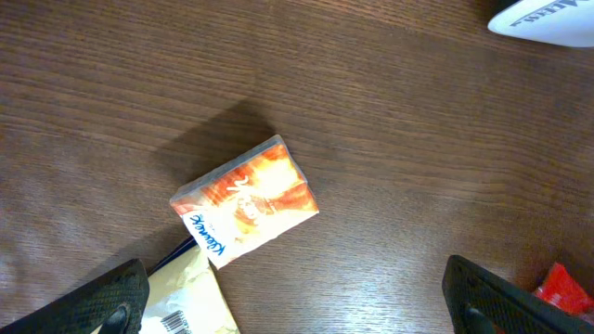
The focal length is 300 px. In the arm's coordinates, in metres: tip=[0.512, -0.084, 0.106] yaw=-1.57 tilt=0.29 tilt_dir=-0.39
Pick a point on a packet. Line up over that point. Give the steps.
Packet: pixel (248, 200)
Going straight down, the gripper lands at: (280, 198)
Error right in the picture ≈ -0.018 m
Error up in the picture ≈ 0.000 m
Picture right, in the arm's axes = (cos(yaw), sin(yaw)) = (cos(-1.57), sin(-1.57)) = (0.001, -1.000)
Picture up, in the arm's axes = (-sin(yaw), cos(yaw)) = (1.000, 0.001)
Move = error right × picture right + error up × picture up = -0.018 × (0.001, -1.000) + 0.000 × (1.000, 0.001) = (0.000, 0.018) m
Goal = tip + move = (0.512, -0.084) + (0.000, 0.018) = (0.512, -0.066) m
Distance to move = √(0.000² + 0.018²) = 0.018 m
Lined up to begin with (within 0.02 m)? 0.018 < 0.02, so yes
